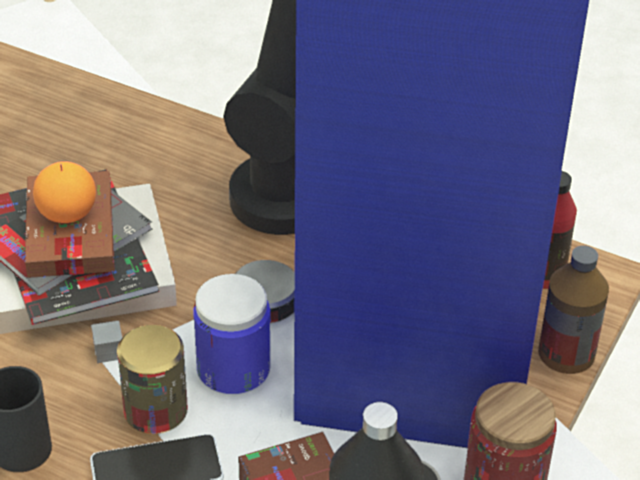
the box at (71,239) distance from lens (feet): 6
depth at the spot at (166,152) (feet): 7
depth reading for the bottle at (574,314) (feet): 6
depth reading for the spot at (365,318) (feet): 5
